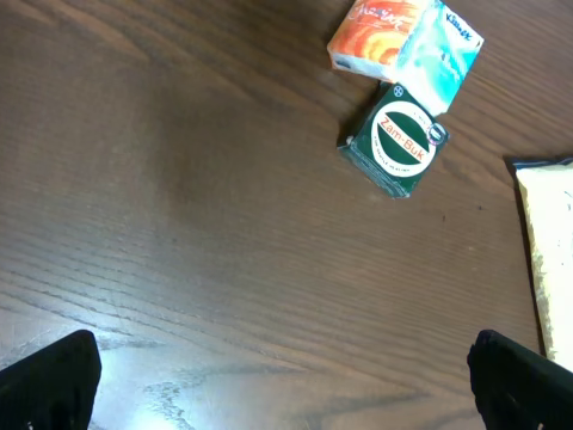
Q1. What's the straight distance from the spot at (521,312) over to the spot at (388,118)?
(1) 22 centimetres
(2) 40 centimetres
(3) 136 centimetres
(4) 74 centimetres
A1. 1

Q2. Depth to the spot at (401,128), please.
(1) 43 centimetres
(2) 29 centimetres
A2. 2

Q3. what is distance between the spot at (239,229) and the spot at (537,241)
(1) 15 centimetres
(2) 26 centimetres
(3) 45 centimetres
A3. 2

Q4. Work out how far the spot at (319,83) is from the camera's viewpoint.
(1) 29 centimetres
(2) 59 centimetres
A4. 1

